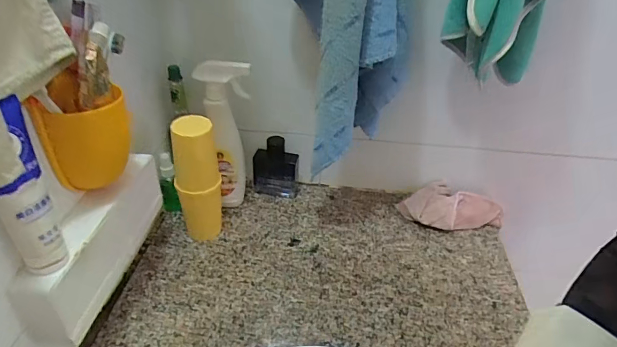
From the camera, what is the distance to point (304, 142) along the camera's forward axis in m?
0.789

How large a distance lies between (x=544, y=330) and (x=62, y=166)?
501 millimetres

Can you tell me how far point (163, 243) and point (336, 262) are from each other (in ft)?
0.947

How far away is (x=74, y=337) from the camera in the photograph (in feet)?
1.486

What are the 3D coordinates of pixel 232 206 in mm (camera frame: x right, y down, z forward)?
(-142, 62, 784)

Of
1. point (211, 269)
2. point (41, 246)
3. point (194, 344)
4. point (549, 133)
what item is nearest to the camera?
point (41, 246)

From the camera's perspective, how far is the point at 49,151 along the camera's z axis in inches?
17.91

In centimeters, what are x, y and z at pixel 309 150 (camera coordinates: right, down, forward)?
(0.3, -4.4, 80.3)

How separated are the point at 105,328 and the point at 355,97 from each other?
46.5cm

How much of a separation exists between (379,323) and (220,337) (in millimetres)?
220

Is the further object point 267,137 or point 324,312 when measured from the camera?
point 267,137

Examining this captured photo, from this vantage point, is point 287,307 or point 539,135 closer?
point 287,307

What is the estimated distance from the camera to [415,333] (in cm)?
58.2

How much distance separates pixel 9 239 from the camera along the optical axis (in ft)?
1.316

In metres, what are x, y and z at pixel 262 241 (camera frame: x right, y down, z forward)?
(-0.079, 0.116, 0.716)

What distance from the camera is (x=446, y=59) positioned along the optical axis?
69.5cm

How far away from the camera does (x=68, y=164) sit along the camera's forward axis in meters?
0.470

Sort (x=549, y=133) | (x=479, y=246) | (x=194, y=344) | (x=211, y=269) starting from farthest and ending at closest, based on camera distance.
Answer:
(x=549, y=133) > (x=479, y=246) > (x=211, y=269) > (x=194, y=344)

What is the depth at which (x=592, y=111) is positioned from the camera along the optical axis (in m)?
0.793

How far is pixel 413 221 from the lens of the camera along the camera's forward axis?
769mm

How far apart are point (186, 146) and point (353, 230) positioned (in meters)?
0.323

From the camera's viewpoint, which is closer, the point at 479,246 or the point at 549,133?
the point at 479,246

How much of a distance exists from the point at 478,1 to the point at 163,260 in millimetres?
584
